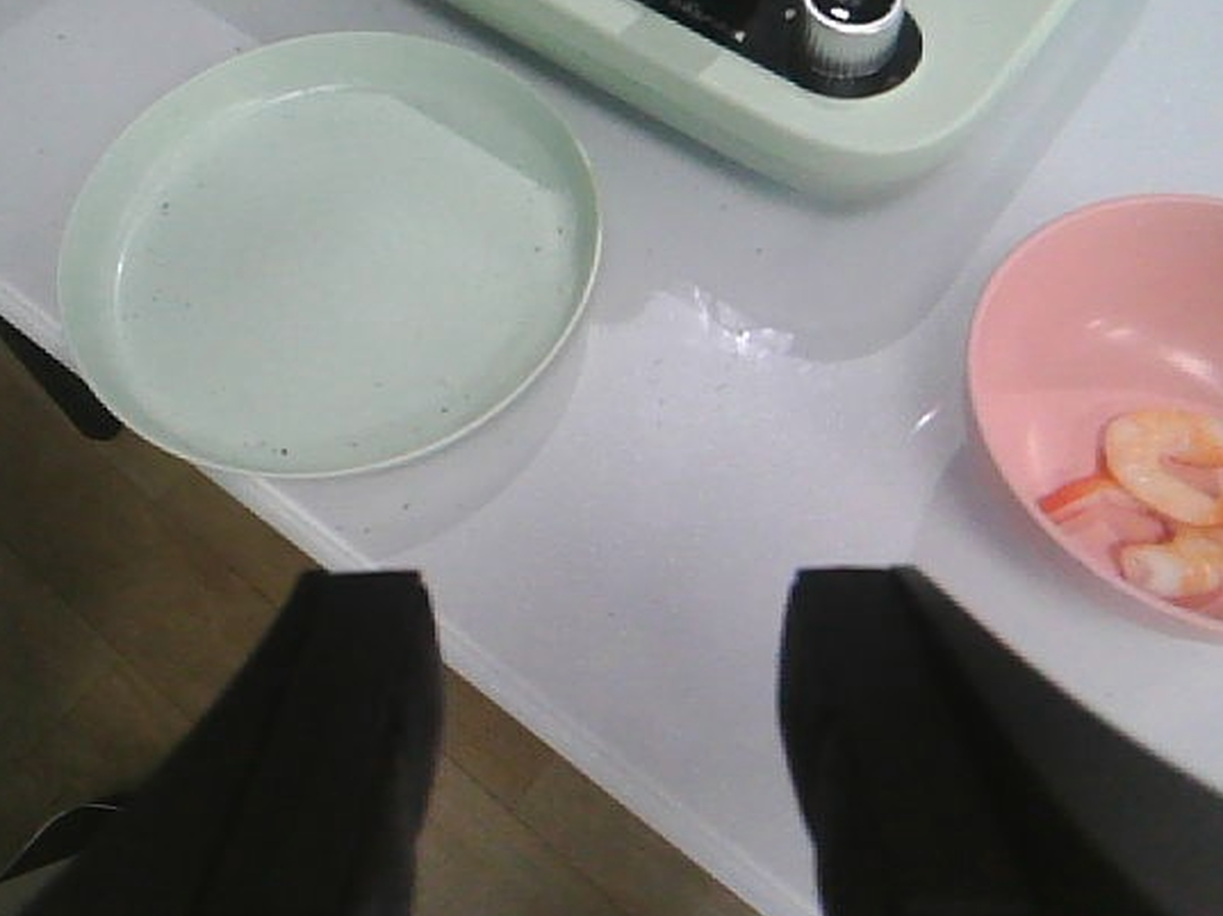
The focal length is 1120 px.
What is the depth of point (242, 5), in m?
0.474
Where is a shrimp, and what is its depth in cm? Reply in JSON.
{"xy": [1189, 563], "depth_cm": 32.3}
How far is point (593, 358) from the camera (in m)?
0.383
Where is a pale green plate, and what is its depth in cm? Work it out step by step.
Pixel: (329, 256)
Edge pixels: (62, 255), (597, 255)
Apparent size = 597 − 62 = 535 px
Physical size ≈ 18.4 cm
Distance from the camera = focal length × physical size / apparent size = 1120 × 18.4 / 535 = 38.5 cm
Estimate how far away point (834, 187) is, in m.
0.372
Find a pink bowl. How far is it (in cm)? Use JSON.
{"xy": [1164, 297], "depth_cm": 35.4}
